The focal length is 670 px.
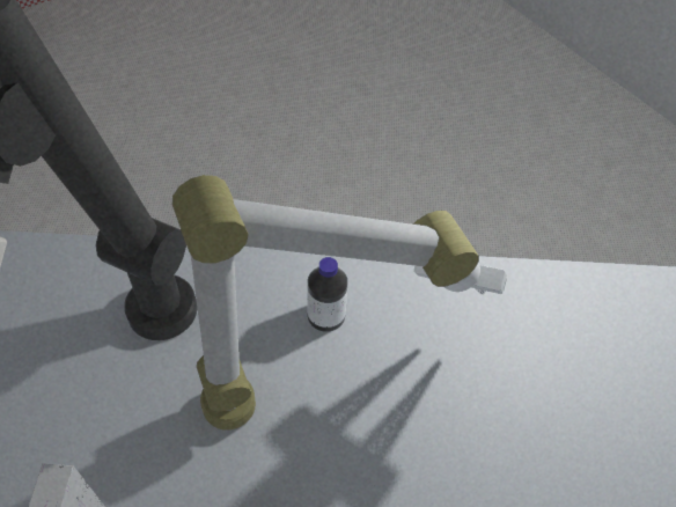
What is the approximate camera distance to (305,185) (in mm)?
2624

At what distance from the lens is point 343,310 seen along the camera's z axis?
3.680 feet

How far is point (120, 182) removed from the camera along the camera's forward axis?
84.3 centimetres

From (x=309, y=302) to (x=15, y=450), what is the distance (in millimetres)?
503

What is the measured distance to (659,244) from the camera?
2.502 metres

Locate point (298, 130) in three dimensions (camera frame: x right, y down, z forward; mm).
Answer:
(-167, -514, 2816)

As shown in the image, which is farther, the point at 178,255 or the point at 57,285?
the point at 57,285

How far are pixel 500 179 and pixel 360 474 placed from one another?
6.191 feet

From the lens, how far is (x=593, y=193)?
8.687ft

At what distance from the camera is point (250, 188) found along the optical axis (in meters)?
2.607

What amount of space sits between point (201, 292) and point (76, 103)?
0.248 m

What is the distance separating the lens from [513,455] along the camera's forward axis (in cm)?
102.7

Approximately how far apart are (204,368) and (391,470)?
0.318 meters

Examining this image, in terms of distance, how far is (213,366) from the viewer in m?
0.908

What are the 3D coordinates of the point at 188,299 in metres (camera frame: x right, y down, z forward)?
(-0.255, 0.078, 1.136)

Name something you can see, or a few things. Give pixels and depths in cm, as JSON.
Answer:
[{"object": "bottle", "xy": [327, 295], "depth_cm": 106.5}]
